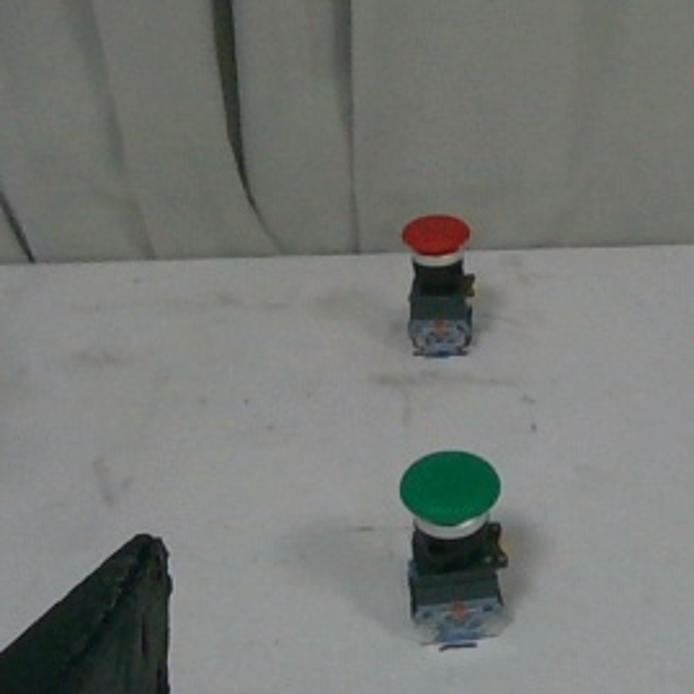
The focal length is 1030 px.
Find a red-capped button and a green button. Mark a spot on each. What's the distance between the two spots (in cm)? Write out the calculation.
Red-capped button: pixel (432, 233), depth ≈ 57.5 cm
Green button: pixel (450, 488), depth ≈ 39.2 cm
Difference in the image plane ≈ 11.1 cm
Depth difference = 57.5 - 39.2 = 18.3 cm
Total distance = sqrt(difference in the image plane^2 + depth difference^2) = sqrt(11.1^2 + 18.3^2) = 21.4 cm
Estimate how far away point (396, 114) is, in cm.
64.1
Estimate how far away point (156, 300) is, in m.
0.671
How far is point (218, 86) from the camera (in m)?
0.622
